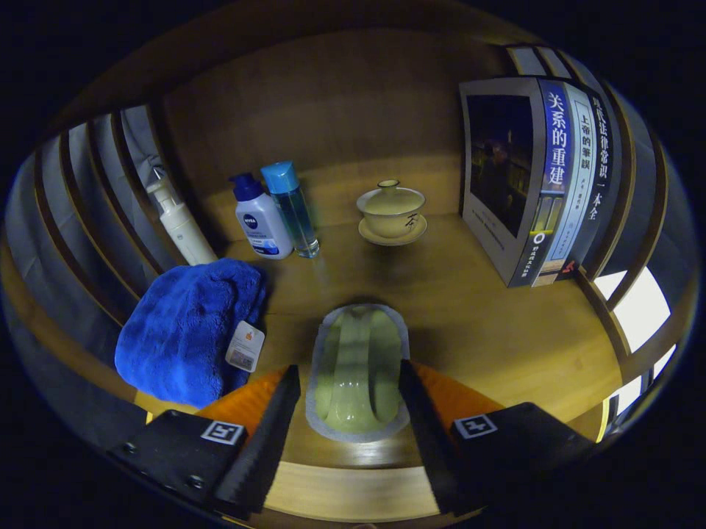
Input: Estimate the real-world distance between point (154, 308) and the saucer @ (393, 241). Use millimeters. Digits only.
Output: 294
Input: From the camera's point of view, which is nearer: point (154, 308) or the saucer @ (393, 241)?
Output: point (154, 308)
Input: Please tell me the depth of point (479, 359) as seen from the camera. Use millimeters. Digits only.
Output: 166
